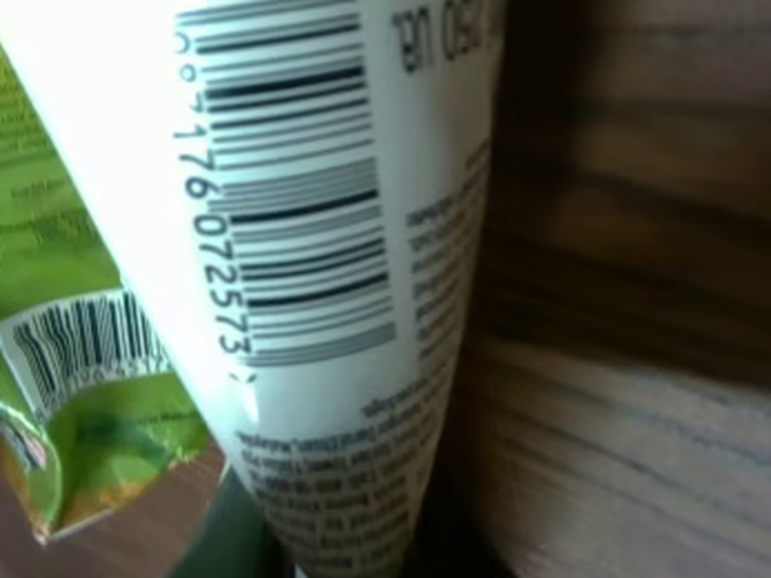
I need to know whether the tube at (305, 63) is less than 5 cm from the hand's fingertips. no
